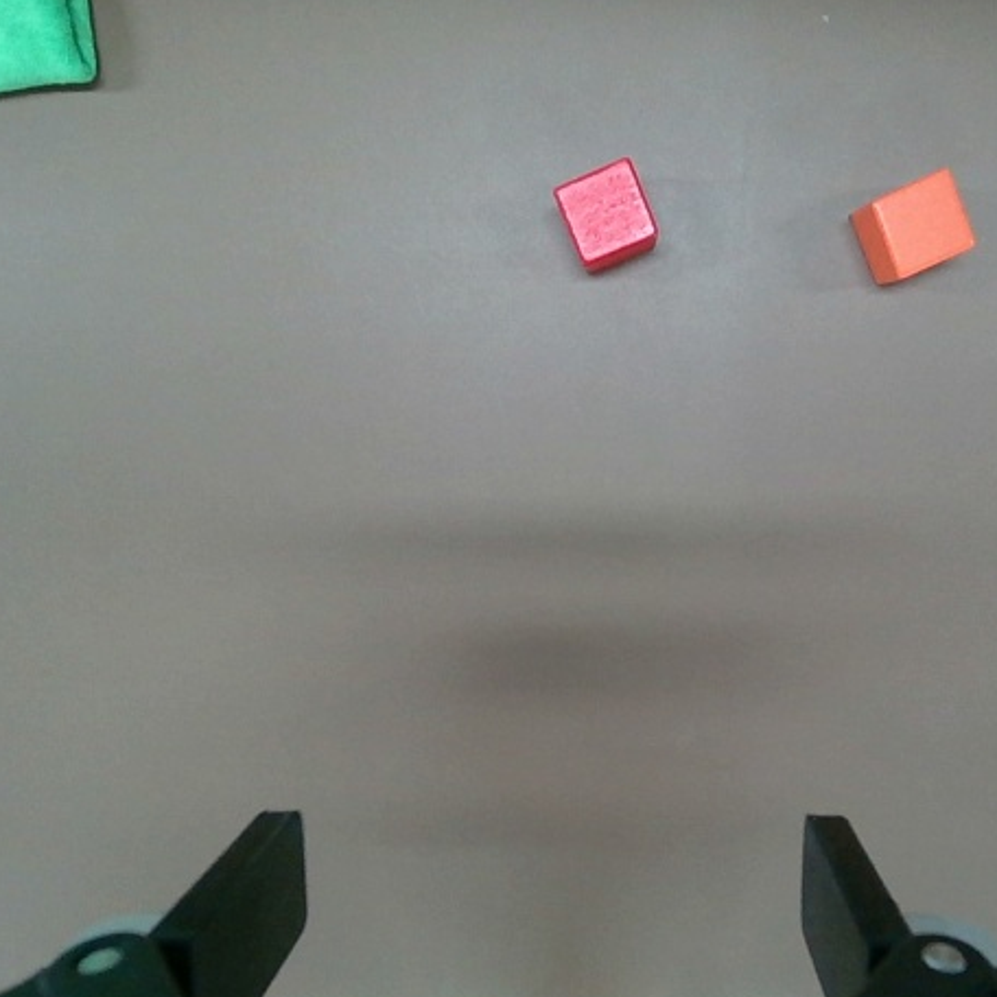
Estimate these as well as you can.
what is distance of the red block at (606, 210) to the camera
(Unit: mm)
505 millimetres
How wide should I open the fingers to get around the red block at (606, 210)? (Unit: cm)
4.9 centimetres
